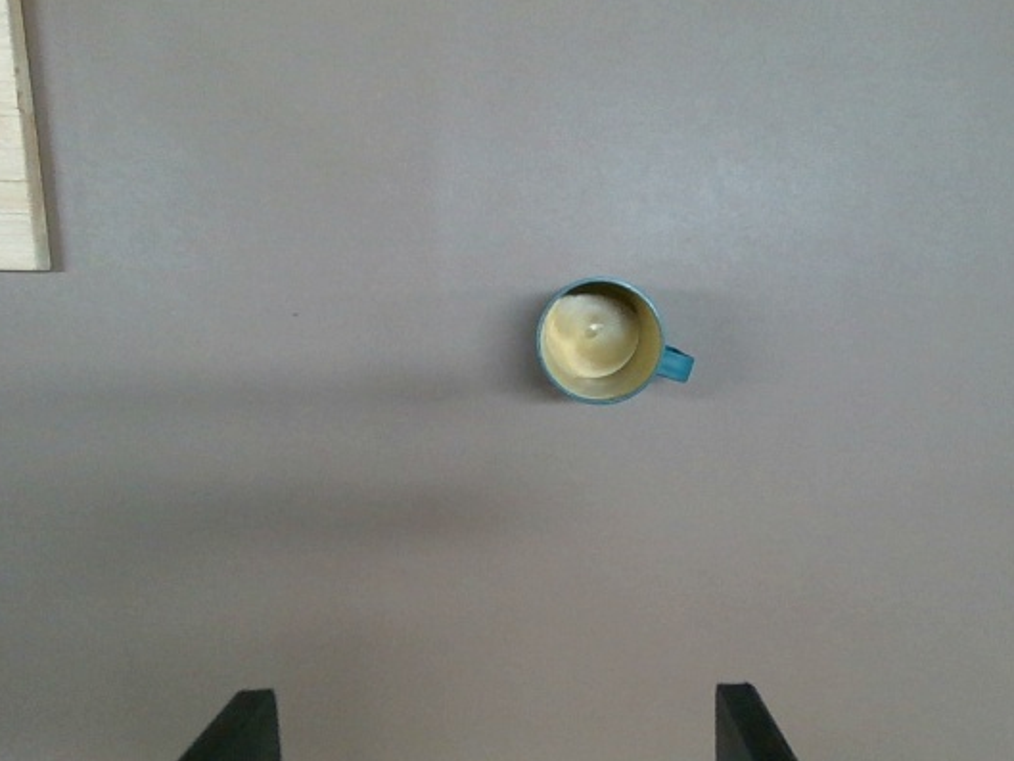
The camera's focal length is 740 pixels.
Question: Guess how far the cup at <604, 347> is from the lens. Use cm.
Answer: Somewhere near 58.0 cm.

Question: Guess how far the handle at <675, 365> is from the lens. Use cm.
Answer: Somewhere near 55.2 cm.

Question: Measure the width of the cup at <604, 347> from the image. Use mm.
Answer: I'd say 95 mm.

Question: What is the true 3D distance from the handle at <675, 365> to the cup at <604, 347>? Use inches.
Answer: Just about 2.4 in.

